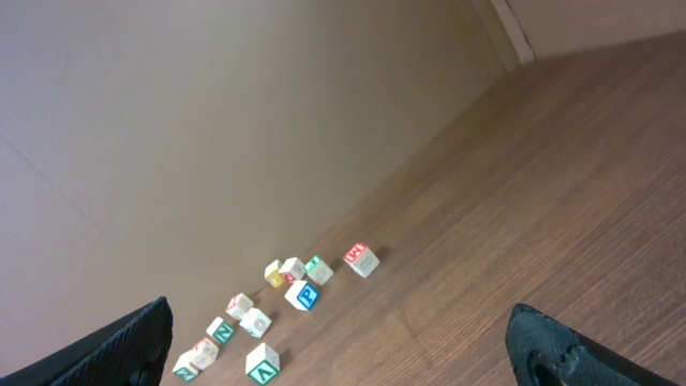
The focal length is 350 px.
> Tell me the gap between the fingertips and the blue-lettered cube located at (303, 294). Use centimetres.
40.6 cm
